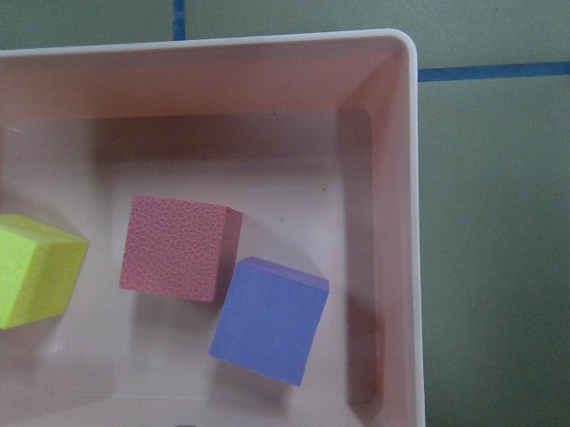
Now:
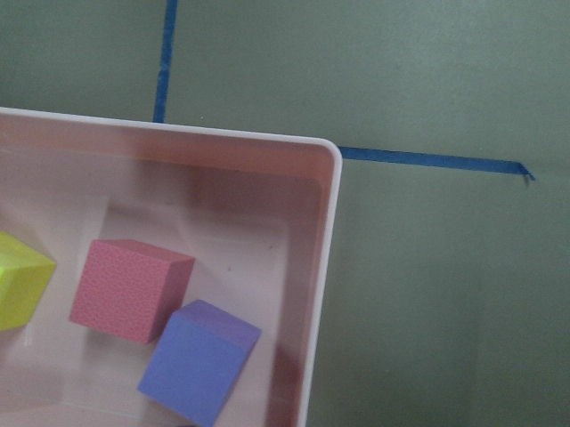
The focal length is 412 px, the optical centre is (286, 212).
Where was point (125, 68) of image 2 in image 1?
[136, 22]
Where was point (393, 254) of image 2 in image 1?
[458, 177]
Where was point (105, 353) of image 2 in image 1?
[156, 332]
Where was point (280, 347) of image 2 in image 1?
[351, 296]
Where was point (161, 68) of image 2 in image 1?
[175, 16]
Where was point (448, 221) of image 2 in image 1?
[512, 132]
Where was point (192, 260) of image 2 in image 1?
[240, 213]
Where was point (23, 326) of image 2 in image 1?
[59, 316]
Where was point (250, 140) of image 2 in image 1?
[308, 42]
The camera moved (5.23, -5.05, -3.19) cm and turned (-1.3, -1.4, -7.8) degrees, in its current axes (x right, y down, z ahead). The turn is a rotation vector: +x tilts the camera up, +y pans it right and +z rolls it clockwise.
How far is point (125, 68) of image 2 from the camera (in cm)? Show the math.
Match in image 1: (136, 22)
Lens distortion: small
Corrected for the turn = (136, 22) rotated by (1.3, 1.4, 7.8) degrees = (173, -6)
Disparity in y = -6 − 68 = -74 px
Pixels from centre = -6 − 212 = -218 px
Depth = (focal length × move down − pixels from centre × move ahead) / disparity = (412 × (-5.05) − (-218) × (-3.19)) / (-74) = (-2080.6 − 695.42) / (-74) = -2776.02 / (-74) = 37.5 cm
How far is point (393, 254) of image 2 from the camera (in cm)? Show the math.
Match in image 1: (458, 177)
Lens distortion: small
Corrected for the turn = (458, 177) rotated by (1.3, 1.4, 7.8) degrees = (474, 192)
Disparity in x = 474 − 393 = 81 px
Pixels from centre = 474 − 286 = 188 px
Depth = (focal length × move right − pixels from centre × move ahead) / disparity = (412 × 5.23 − 188 × (-3.19)) / 81 = (2154.76 − (-599.72)) / 81 = 2754.48 / 81 = 34.0 cm
